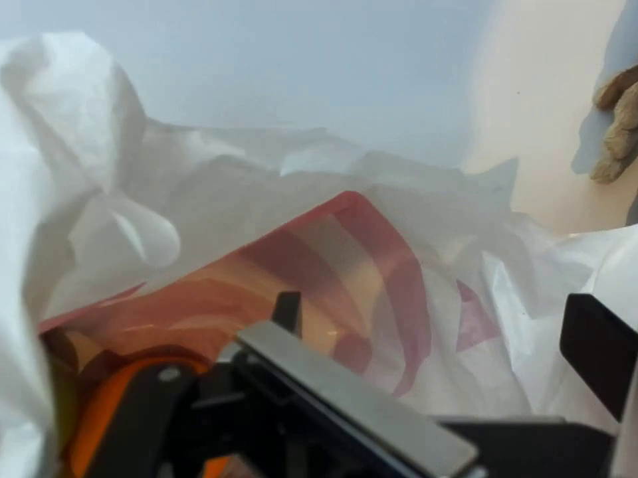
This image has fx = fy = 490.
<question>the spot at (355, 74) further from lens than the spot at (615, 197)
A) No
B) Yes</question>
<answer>A</answer>
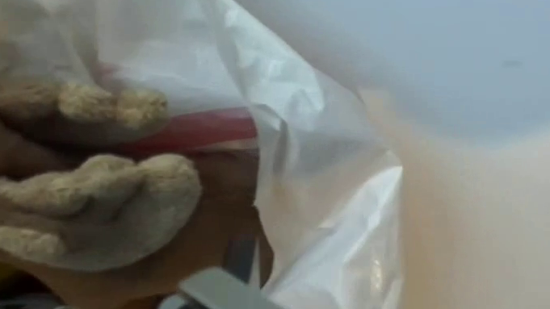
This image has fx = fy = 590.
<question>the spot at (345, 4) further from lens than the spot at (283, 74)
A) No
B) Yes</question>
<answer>B</answer>
